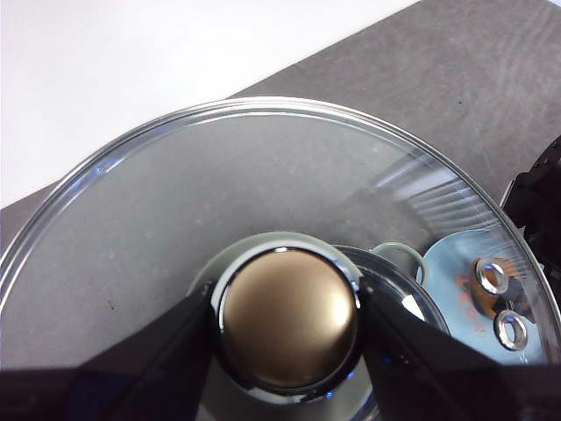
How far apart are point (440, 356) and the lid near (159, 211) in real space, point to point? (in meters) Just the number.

0.500

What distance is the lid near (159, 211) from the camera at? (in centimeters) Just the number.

53.8

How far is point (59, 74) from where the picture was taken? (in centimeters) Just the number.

59.7

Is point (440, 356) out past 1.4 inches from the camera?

Yes

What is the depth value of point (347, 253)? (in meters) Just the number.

0.250

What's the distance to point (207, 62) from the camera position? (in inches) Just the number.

28.1

